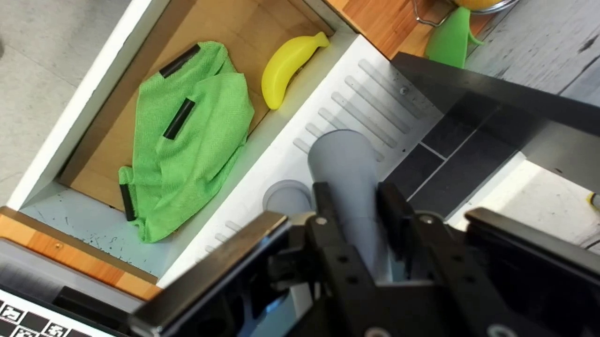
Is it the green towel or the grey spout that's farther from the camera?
the green towel
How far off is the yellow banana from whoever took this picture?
37.1 cm
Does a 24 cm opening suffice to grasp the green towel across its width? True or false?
true
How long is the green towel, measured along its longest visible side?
22.5 cm
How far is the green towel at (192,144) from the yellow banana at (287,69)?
13.0 cm
